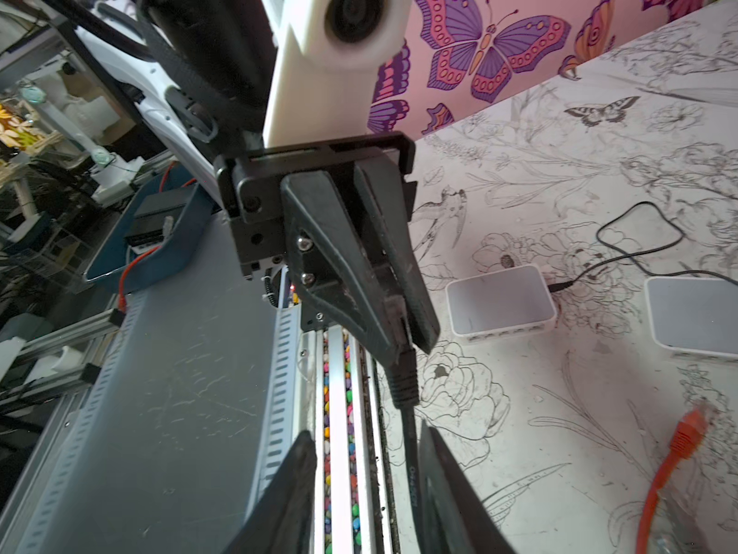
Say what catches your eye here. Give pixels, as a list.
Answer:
- black cable [411, 460]

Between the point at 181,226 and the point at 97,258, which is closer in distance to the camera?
the point at 181,226

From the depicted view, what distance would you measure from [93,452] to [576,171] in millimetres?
796

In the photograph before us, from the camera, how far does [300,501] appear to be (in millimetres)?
75

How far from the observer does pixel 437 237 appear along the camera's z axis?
0.452 metres

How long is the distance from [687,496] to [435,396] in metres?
0.192

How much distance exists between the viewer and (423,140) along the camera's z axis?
0.595 metres

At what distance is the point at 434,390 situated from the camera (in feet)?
1.112

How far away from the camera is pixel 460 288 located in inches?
14.56

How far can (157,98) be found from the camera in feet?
0.984

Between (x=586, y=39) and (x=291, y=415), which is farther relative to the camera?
(x=586, y=39)

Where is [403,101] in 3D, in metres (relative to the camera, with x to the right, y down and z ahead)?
(0.070, -0.333, 0.624)

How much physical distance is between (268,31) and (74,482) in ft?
2.033

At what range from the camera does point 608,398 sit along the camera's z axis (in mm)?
279

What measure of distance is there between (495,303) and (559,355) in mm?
75

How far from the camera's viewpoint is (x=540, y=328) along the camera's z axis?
33.2cm

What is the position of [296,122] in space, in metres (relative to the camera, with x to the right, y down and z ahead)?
(-0.032, -0.065, 0.138)

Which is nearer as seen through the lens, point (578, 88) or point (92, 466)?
point (92, 466)
